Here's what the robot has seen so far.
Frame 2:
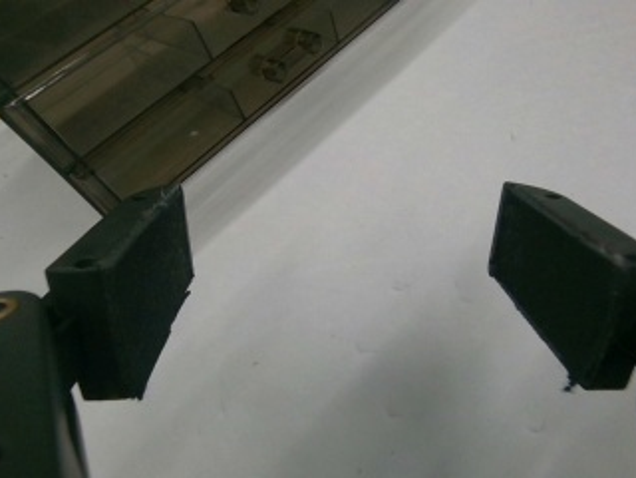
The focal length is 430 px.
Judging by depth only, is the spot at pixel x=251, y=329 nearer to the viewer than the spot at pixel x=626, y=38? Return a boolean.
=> true
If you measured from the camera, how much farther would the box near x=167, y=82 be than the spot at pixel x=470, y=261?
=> roughly 42 mm
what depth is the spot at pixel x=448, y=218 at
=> roughly 155 mm
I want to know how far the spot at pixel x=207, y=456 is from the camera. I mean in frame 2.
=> roughly 128 mm
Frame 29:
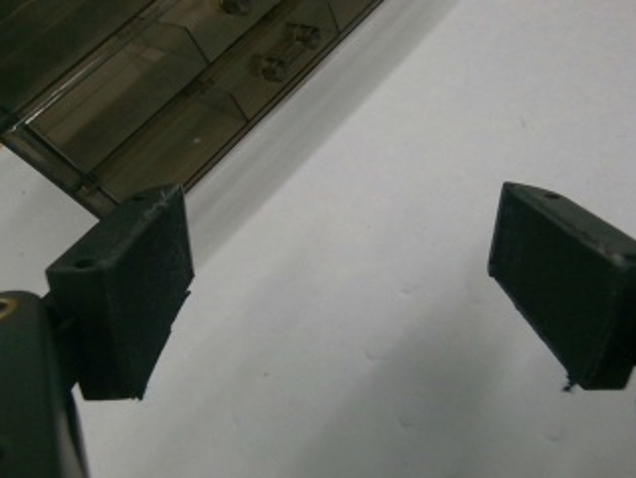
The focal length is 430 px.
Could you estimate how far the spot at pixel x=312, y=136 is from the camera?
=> roughly 198 mm
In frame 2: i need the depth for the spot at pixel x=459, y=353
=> roughly 126 mm
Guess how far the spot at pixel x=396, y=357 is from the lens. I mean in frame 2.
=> roughly 131 mm
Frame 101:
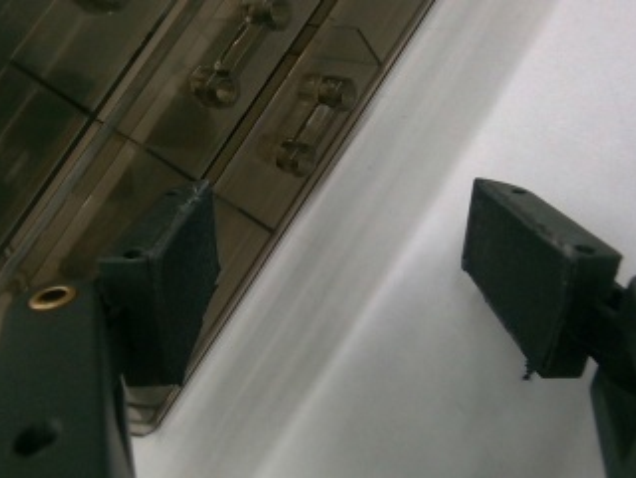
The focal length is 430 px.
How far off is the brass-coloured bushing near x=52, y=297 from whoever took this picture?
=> roughly 70 mm
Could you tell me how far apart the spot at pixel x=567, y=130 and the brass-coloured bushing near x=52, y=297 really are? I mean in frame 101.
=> roughly 122 mm
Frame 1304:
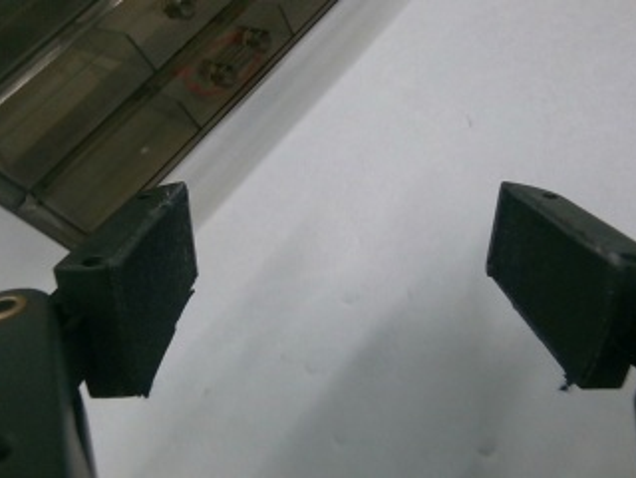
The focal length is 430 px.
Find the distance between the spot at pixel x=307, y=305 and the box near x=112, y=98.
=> roughly 120 mm
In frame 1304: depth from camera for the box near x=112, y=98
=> roughly 178 mm
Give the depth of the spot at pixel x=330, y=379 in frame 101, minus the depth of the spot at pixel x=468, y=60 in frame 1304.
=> -53 mm
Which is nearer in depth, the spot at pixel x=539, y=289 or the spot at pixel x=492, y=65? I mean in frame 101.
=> the spot at pixel x=539, y=289
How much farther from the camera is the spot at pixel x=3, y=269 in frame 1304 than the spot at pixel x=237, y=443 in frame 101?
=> 89 mm
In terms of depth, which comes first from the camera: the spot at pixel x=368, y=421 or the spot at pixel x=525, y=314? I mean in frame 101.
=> the spot at pixel x=525, y=314
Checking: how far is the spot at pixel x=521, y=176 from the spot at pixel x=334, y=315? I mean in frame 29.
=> roughly 80 mm
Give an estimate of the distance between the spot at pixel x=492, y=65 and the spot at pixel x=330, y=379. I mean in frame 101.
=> roughly 107 mm
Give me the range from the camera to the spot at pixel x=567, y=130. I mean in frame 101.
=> roughly 112 mm
